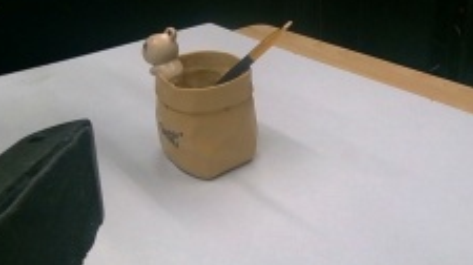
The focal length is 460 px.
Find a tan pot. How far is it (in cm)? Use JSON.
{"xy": [204, 114], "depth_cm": 32.3}
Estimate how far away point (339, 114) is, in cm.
43.9
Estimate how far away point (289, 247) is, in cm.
28.3
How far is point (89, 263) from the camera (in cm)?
27.3
